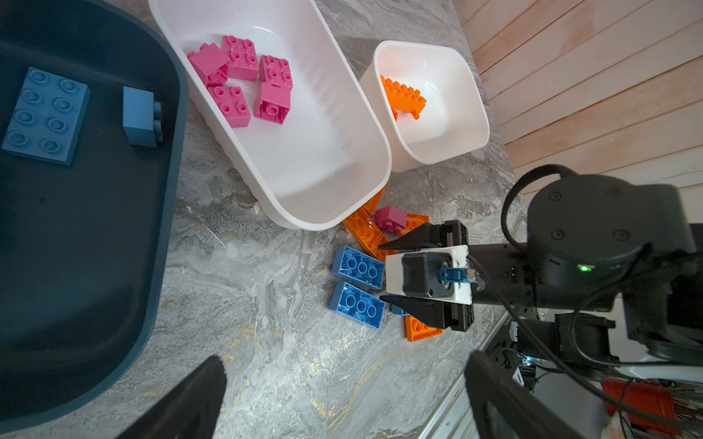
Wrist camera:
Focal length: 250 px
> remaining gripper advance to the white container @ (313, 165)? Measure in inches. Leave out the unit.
9.7
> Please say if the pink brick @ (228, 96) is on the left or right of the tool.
left
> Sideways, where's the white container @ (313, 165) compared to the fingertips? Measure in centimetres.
3.4 left
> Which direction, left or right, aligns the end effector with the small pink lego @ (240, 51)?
left
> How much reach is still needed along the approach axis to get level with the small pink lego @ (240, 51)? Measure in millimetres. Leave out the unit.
251
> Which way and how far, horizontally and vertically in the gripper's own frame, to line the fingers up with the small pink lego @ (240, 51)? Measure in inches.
4.1 left / 5.0 up
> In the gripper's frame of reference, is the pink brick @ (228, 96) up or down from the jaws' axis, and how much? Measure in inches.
3.4 up
